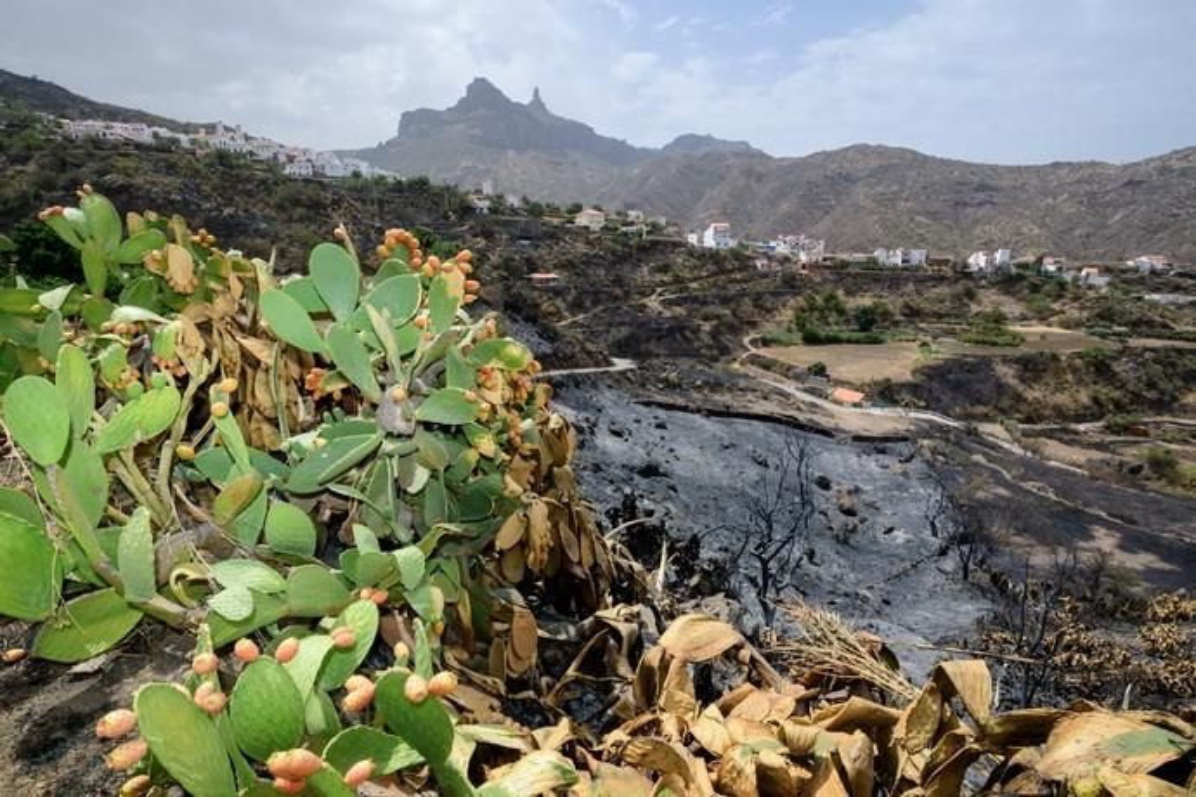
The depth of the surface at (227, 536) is 6.7 feet.
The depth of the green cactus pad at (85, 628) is 6.5 feet.
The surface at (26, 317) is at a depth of 7.3 feet.
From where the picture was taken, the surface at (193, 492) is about 6.9 feet away.
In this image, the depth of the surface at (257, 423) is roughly 6.9 feet.
